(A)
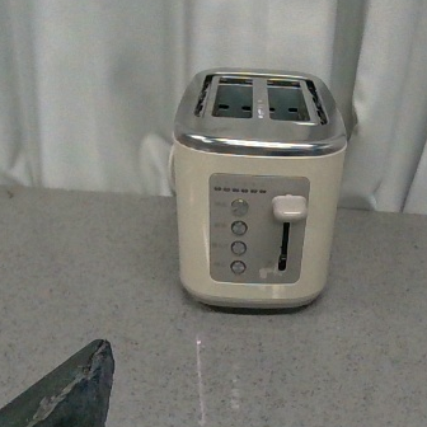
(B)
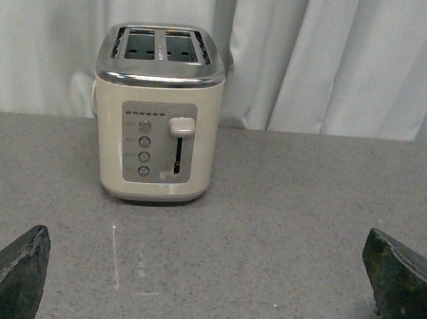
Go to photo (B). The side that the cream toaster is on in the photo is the left.
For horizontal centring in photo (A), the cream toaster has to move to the left.
